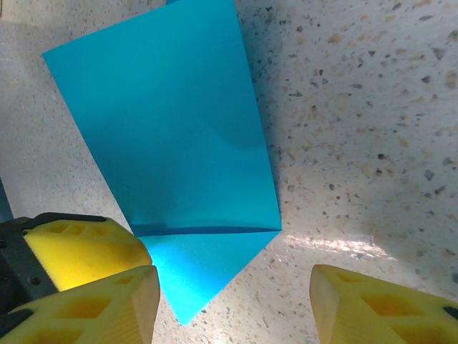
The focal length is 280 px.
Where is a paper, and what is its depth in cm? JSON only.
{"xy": [156, 87], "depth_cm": 12.1}
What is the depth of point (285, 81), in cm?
10.9
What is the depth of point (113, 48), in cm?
11.9
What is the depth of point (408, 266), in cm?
9.6
